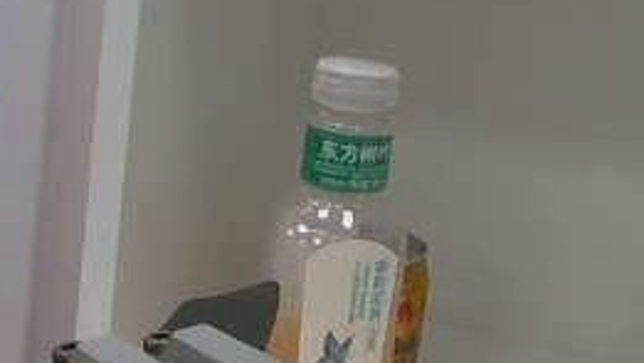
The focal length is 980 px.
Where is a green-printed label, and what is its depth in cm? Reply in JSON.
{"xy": [341, 161], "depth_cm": 44.4}
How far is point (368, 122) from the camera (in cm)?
44.4
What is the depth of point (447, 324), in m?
0.68
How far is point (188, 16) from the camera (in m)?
0.48
